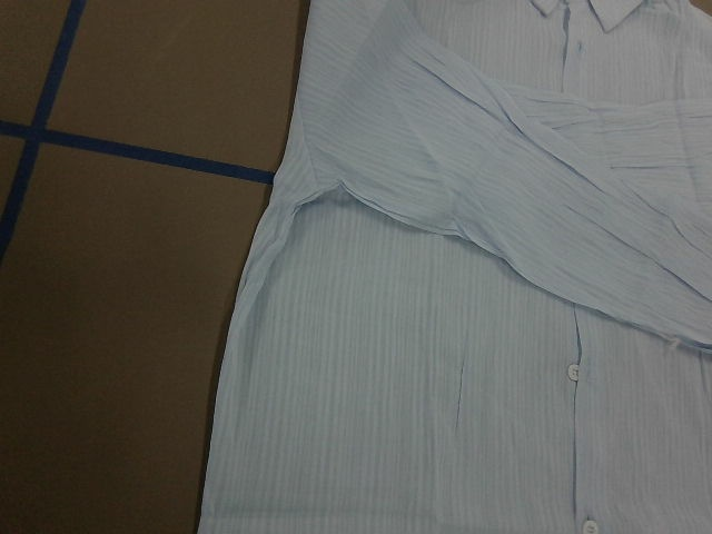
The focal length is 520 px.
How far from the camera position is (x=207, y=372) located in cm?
33.9

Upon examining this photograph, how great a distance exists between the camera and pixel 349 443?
13.64 inches

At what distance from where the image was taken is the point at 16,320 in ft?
1.054

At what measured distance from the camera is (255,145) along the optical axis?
38.7 cm

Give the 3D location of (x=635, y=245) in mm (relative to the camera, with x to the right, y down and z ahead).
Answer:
(236, -21, 436)

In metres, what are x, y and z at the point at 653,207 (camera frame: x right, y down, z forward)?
(0.258, -0.054, 0.449)

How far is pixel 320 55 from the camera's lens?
0.420 metres

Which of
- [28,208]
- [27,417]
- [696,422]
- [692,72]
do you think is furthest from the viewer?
[692,72]

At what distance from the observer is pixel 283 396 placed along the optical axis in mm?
345

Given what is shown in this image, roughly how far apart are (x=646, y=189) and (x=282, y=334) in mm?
341

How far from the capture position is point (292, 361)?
35.2 cm

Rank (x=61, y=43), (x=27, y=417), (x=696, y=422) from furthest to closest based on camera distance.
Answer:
(x=696, y=422) > (x=61, y=43) > (x=27, y=417)

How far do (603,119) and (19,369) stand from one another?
495 millimetres

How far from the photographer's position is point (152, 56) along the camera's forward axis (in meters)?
0.387

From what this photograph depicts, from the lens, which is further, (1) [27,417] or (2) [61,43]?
(2) [61,43]

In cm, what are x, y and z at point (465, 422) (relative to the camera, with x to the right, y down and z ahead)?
(7.7, 10.8, 36.6)

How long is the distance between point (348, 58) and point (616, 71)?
25.9 centimetres

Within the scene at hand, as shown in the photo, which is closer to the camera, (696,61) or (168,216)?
(168,216)

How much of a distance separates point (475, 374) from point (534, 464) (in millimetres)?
75

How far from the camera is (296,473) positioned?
0.334 m

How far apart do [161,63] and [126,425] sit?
0.260 meters

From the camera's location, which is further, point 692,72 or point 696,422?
point 692,72

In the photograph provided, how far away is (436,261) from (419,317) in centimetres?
4.6
